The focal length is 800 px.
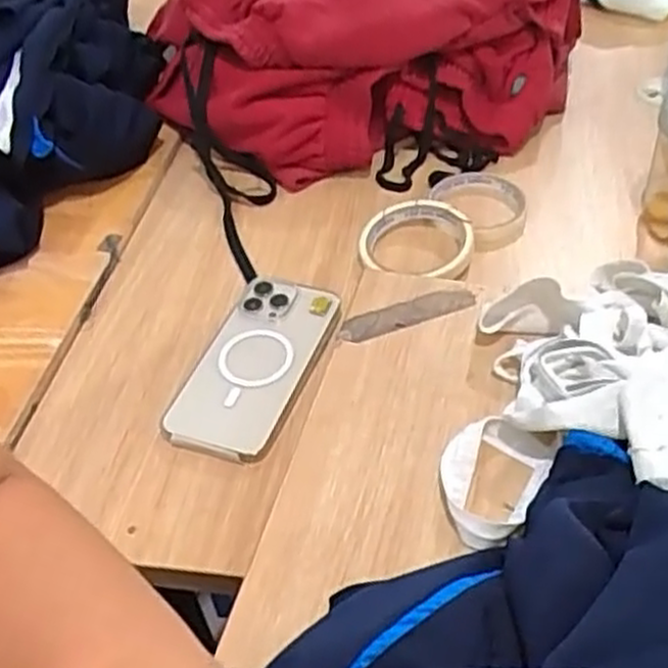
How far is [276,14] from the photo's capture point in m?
0.71

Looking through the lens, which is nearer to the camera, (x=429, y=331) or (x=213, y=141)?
(x=429, y=331)

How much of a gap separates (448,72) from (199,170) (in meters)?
0.26

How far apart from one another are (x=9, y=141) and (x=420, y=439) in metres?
0.40

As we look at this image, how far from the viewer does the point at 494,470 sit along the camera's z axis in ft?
1.53

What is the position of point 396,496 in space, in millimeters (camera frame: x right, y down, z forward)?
(36, 93, 462)

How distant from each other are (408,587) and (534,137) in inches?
20.85

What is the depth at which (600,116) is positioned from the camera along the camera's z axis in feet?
2.74

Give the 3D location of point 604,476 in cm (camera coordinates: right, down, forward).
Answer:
(13.8, 7.3, 40.8)

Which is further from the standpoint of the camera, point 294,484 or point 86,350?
point 86,350

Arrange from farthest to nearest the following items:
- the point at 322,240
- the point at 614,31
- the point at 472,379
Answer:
the point at 614,31
the point at 322,240
the point at 472,379

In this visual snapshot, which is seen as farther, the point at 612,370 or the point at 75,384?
the point at 75,384

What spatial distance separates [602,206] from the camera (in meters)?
0.72

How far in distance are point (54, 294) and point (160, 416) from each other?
17.3 cm

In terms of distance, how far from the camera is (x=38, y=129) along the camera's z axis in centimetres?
66.7

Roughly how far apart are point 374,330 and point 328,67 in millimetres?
285

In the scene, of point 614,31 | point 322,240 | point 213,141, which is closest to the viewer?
point 322,240

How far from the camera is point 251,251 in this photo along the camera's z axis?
68.3cm

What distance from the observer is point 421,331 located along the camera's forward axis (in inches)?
21.68

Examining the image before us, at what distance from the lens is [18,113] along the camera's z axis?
0.65m

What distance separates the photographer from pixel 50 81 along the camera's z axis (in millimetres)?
706

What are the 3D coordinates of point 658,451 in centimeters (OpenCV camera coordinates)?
(16.4, 6.0, 40.2)

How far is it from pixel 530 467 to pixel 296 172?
0.39 m
